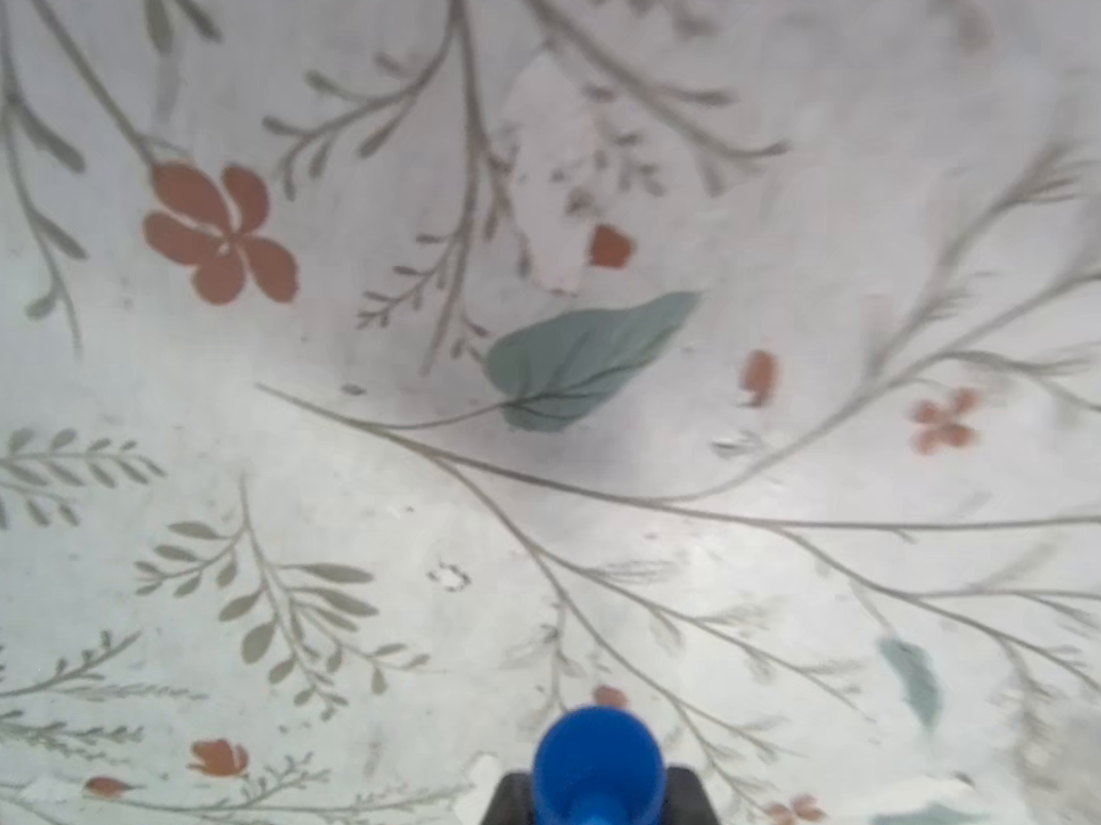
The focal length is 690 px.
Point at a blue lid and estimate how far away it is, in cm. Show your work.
Pixel: (597, 765)
Opposite edges: (533, 793), (662, 793)
Size in pixels = 662 - 533 = 129 px
True size ≈ 1.5 cm
Depth = focal length * true size / size in pixels = 690 * 1.5 / 129 = 8.0 cm
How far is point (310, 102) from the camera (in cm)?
8.2
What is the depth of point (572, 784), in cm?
8.2
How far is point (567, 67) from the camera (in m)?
0.08
